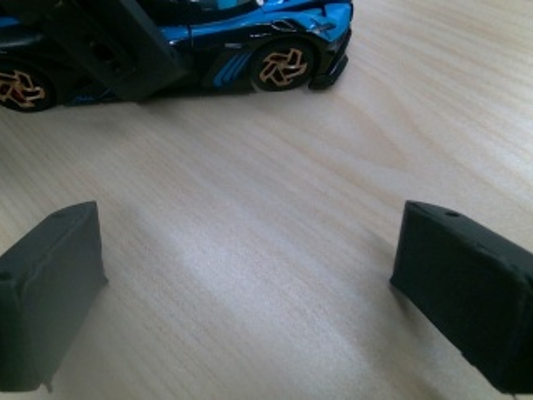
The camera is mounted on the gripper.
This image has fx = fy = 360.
**Would denying that the gold-spoked wheel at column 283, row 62 is to the left of the car be a mistake?**
no

**To reach the car starting at the gold-spoked wheel, which would be the wrong way to move in the image, left or right?**
right

